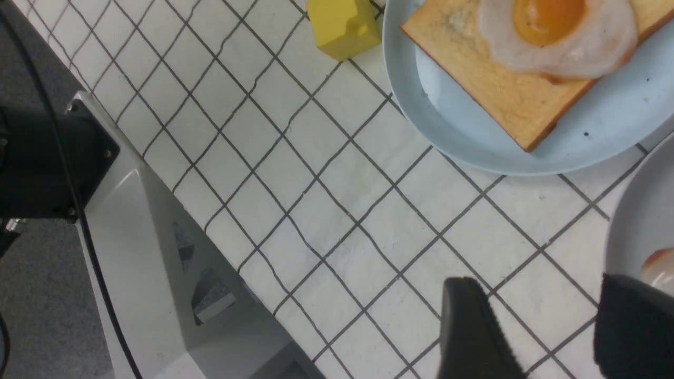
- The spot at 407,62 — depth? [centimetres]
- 33.1 centimetres.
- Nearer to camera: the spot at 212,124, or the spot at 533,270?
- The spot at 533,270.
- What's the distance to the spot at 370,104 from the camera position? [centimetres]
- 34.9 centimetres.
